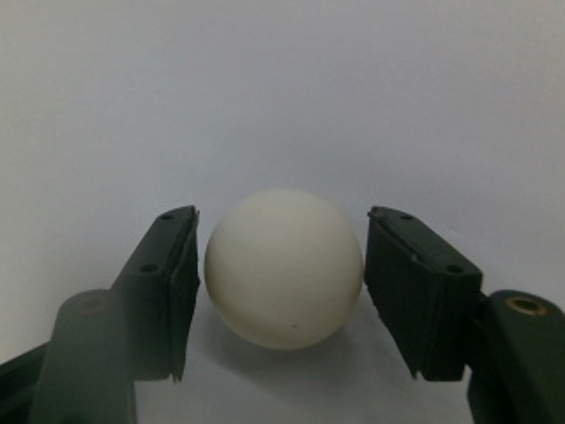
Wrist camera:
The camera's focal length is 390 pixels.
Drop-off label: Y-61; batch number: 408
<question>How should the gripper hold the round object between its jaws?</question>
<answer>Close the jaws gently and evenly around its middle so that it doesn't slip out or get crushed.</answer>
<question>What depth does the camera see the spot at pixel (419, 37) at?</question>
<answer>approx. 0.193 m</answer>
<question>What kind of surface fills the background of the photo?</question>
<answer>A plain, pale greyish surface</answer>
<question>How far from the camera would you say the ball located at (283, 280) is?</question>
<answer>approx. 0.076 m</answer>
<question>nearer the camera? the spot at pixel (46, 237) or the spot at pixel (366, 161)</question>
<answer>the spot at pixel (46, 237)</answer>
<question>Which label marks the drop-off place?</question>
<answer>The drop-off place is labelled Y-61.</answer>
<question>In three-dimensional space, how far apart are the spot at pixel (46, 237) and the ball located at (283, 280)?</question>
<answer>approx. 0.095 m</answer>
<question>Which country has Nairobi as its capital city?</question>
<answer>Nairobi is the capital of Kenya.</answer>
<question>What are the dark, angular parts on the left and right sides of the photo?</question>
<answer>They are the jaws of a gripper.</answer>
